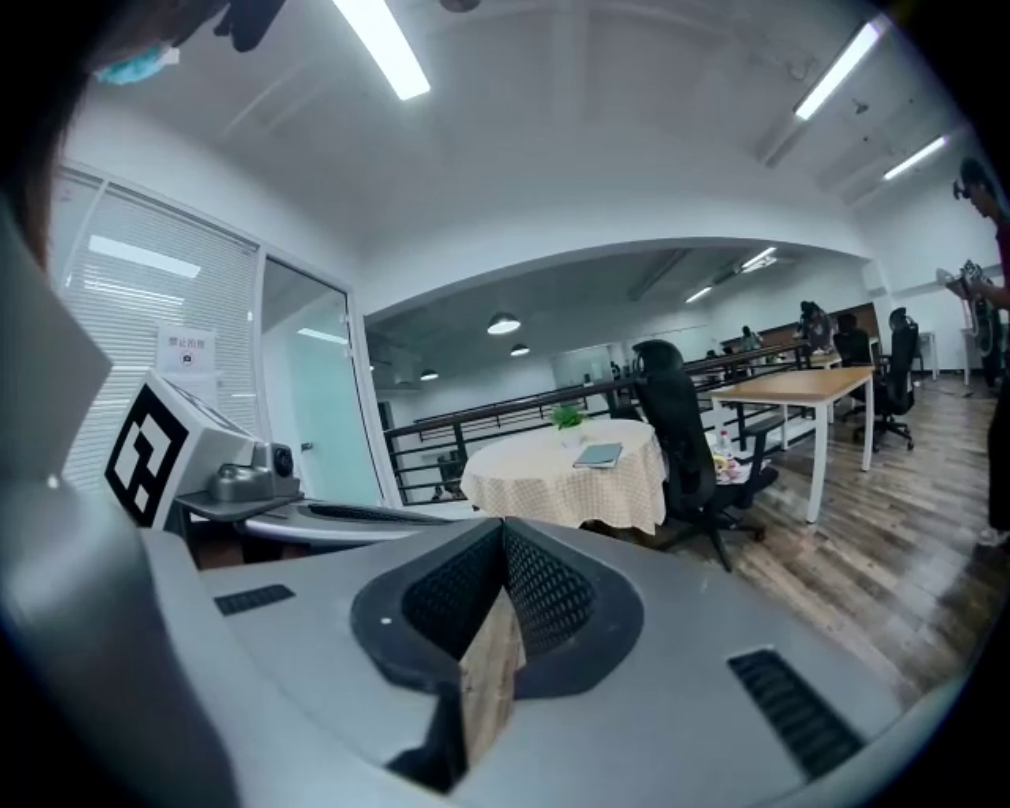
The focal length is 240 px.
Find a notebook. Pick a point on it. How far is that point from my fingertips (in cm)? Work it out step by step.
Where the fingertips would meet: pixel (489, 513), depth: about 10.7 cm
Notebook: pixel (598, 456), depth: about 82.9 cm
Ahead = object depth - fingertip depth = 82.9 - 10.7 = 72.2 cm
Right of the fingertips: about 35.6 cm
Down from the fingertips: about 15.1 cm
Straight-line distance = sqrt(ahead^2 + right^2 + down^2) = sqrt(72.2^2 + 35.6^2 + 15.1^2) = 81.9 cm
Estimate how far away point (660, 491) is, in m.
0.87
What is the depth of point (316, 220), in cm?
149.0
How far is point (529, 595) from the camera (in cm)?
8.1
